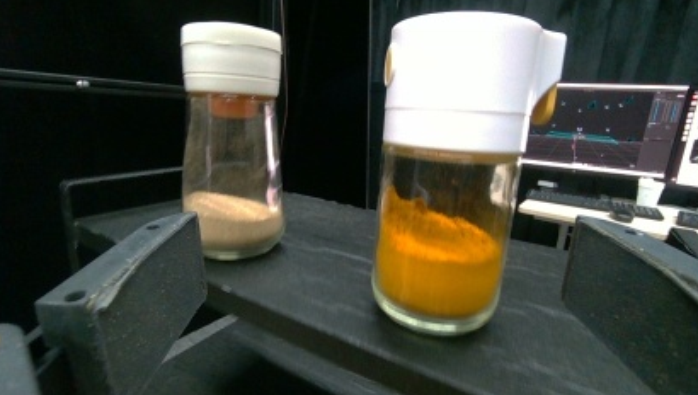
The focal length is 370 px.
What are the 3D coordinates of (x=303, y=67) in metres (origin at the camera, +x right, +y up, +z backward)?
(-0.156, 0.451, -1.280)

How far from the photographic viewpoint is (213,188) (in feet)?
0.689

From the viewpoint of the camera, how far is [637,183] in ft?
5.463

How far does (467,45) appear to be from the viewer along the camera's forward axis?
13.0 centimetres

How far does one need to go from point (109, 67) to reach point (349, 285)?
101.6 centimetres

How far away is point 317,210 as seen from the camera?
34.5 cm

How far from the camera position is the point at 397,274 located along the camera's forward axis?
0.156 meters

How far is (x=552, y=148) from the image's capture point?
1775mm

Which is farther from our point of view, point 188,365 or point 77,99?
point 77,99

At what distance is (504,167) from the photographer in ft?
0.464

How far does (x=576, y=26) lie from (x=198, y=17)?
1790 millimetres

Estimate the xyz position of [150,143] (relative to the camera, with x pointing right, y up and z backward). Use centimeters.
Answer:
(-56.7, 15.3, -105.3)

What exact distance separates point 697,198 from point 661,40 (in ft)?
2.382

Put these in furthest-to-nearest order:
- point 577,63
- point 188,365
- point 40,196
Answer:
point 577,63 → point 40,196 → point 188,365

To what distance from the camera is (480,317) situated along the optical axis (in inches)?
6.17

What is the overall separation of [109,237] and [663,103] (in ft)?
6.610

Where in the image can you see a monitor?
[610, 125]

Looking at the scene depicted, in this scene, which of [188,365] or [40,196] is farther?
[40,196]
